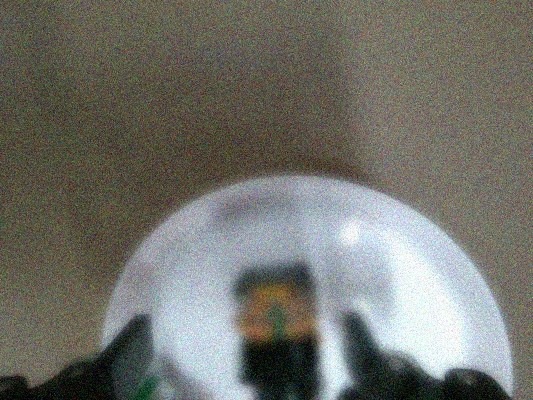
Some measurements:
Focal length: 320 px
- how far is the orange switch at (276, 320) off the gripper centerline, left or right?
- 0.6 inches to the right
